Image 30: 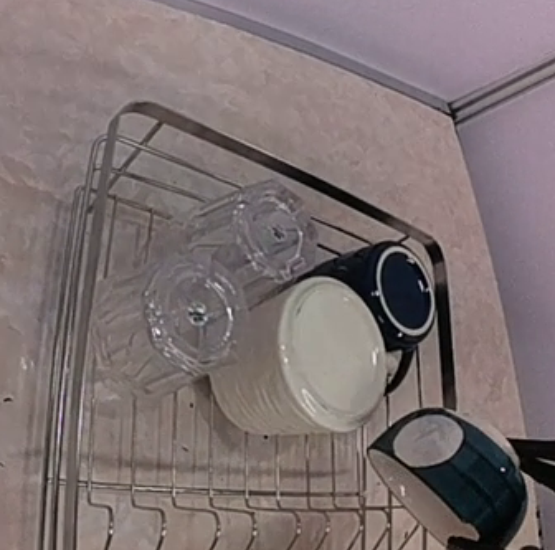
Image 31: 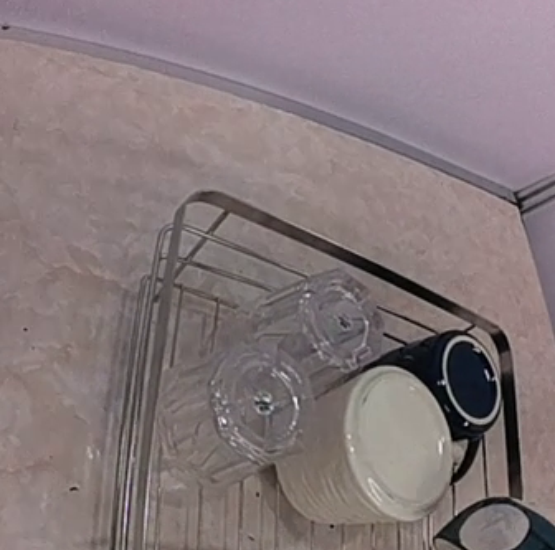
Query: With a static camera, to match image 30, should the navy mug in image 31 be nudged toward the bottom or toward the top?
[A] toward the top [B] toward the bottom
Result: A
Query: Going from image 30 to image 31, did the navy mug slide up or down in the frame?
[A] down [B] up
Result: A
